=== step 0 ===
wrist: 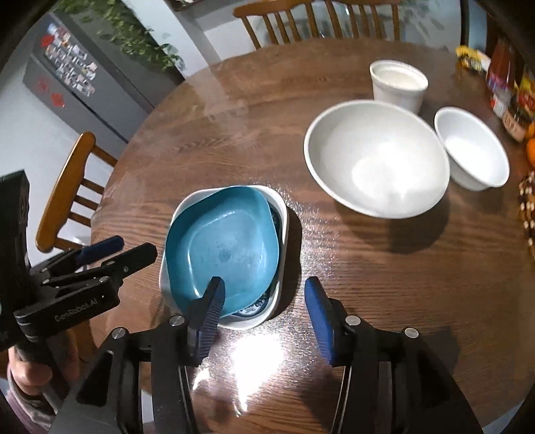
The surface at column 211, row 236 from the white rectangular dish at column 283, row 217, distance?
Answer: approximately 8.7 cm
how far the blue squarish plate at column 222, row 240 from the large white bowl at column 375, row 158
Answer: approximately 19.5 cm
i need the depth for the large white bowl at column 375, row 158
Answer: approximately 19.8 cm
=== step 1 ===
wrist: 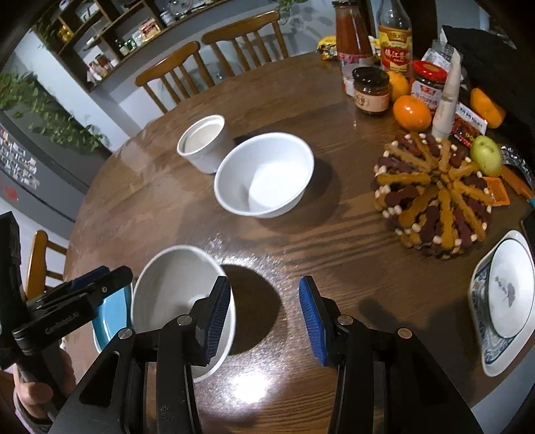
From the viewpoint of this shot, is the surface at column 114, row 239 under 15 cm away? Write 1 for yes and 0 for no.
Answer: 0
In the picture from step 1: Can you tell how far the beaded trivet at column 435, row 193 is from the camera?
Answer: approximately 16.1 cm
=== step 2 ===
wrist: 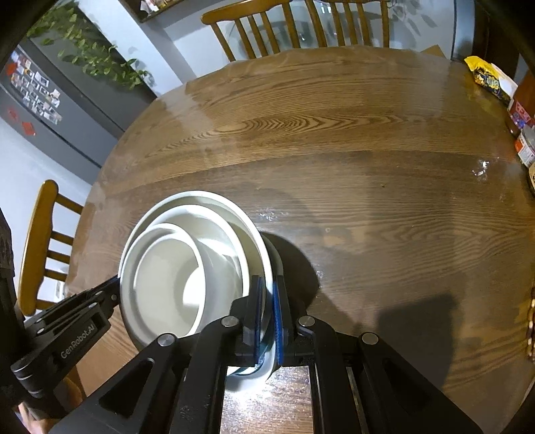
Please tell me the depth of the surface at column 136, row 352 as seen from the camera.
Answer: approximately 19.5 cm
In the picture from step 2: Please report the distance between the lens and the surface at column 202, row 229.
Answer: approximately 14.0 cm
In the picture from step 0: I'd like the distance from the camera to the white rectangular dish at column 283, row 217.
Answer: approximately 19.4 cm
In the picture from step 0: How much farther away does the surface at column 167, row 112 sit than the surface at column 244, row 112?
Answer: approximately 13.0 cm
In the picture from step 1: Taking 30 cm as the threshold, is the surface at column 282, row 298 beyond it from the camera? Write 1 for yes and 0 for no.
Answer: 0
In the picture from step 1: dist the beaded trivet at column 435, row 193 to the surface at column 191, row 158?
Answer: approximately 31.1 cm
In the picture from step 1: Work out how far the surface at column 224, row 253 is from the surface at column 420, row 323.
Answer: approximately 23.5 cm
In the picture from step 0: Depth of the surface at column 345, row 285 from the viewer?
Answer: approximately 17.6 cm
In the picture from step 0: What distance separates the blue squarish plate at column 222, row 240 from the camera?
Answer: approximately 22.1 cm
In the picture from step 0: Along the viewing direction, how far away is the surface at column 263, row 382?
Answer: approximately 16.3 cm
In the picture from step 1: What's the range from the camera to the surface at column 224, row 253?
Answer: approximately 24.7 cm
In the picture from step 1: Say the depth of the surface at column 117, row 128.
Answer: approximately 104.0 cm
